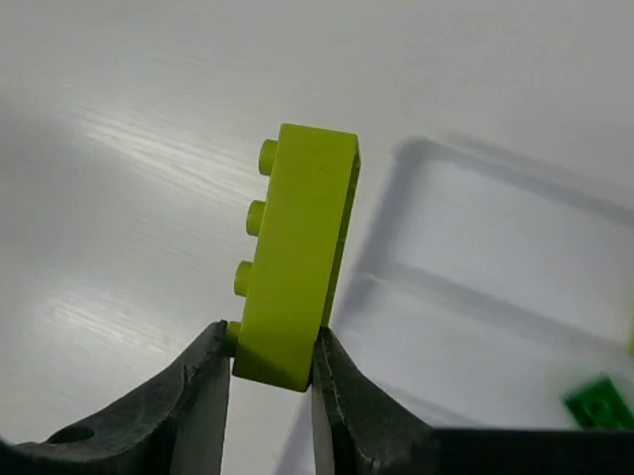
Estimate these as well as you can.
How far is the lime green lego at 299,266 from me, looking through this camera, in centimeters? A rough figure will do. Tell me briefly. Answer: The estimated depth of the lime green lego at 299,266 from the camera is 13 cm.
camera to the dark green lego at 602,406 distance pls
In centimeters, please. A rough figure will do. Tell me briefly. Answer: The camera is separated from the dark green lego at 602,406 by 34 cm.
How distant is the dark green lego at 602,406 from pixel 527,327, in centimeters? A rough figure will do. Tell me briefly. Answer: The distance of pixel 527,327 from the dark green lego at 602,406 is about 6 cm.
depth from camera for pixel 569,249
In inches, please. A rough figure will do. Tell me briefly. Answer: The estimated depth of pixel 569,249 from the camera is 14 in.
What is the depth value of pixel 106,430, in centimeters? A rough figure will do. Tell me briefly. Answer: Pixel 106,430 sits 7 cm from the camera.
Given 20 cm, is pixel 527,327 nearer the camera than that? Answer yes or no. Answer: No
